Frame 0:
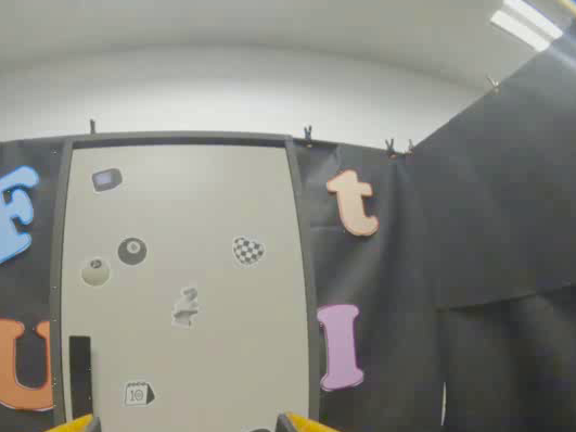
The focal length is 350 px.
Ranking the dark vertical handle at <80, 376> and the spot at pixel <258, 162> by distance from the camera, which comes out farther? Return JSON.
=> {"value": "spot at pixel <258, 162>"}
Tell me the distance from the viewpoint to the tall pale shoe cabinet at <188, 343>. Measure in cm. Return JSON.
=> {"value_cm": 42.6}
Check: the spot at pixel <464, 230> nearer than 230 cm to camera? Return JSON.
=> {"value": true}
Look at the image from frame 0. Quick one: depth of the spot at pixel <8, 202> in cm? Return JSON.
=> {"value_cm": 90.4}
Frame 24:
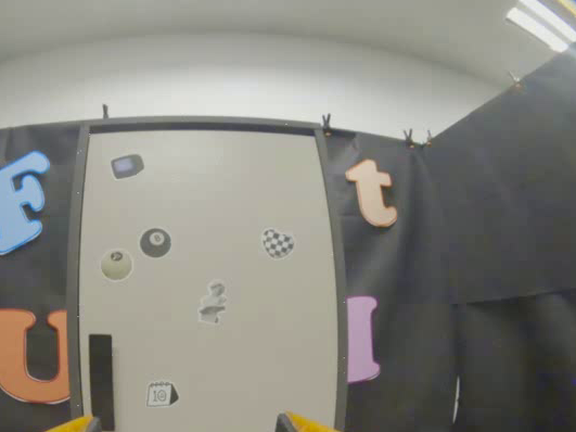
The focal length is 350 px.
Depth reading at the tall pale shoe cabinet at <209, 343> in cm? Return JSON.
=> {"value_cm": 40.8}
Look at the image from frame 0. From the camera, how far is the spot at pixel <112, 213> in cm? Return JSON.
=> {"value_cm": 47.9}
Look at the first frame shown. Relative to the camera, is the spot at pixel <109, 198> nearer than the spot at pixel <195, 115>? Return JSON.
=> {"value": true}
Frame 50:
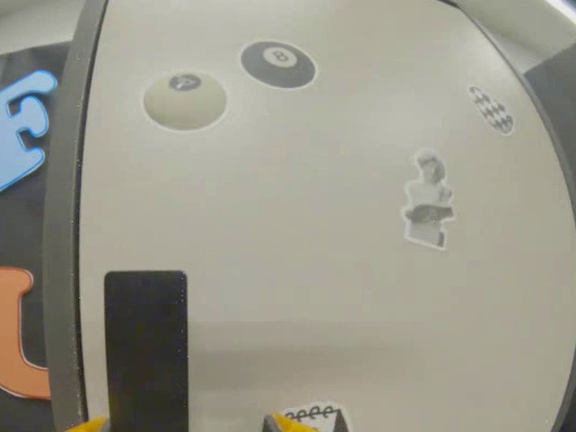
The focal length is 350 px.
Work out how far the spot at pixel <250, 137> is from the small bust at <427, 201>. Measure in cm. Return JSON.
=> {"value_cm": 11.2}
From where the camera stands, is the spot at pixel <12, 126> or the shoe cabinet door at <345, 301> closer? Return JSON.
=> {"value": "shoe cabinet door at <345, 301>"}
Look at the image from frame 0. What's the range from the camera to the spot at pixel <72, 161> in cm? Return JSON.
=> {"value_cm": 50.4}
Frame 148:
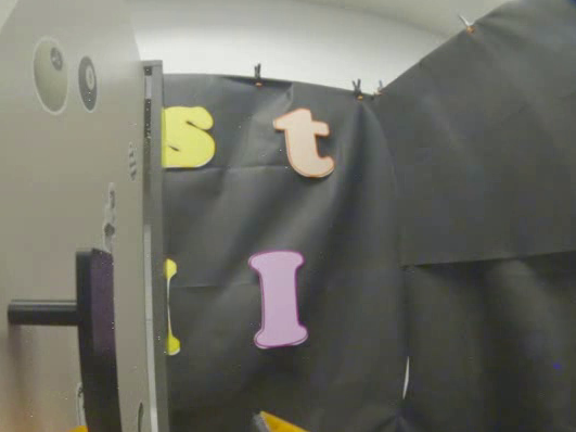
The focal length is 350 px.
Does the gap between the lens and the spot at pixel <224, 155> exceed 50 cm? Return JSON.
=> {"value": true}
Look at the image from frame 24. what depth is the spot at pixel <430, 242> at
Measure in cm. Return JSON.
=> {"value_cm": 119.2}
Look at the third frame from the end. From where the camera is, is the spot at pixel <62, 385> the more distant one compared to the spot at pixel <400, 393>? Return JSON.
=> {"value": false}
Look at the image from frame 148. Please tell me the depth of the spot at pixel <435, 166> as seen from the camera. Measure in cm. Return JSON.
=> {"value_cm": 99.4}
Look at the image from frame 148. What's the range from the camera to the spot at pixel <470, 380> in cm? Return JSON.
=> {"value_cm": 77.2}
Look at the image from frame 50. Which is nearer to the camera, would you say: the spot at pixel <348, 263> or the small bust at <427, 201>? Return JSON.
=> {"value": "spot at pixel <348, 263>"}
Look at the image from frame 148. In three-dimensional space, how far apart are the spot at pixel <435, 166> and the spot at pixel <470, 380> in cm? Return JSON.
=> {"value_cm": 69.1}
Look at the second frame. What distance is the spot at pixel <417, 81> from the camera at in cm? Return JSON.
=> {"value_cm": 205.2}
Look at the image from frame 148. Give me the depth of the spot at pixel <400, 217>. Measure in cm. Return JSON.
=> {"value_cm": 111.7}
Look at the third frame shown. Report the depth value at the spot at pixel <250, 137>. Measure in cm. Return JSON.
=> {"value_cm": 18.1}
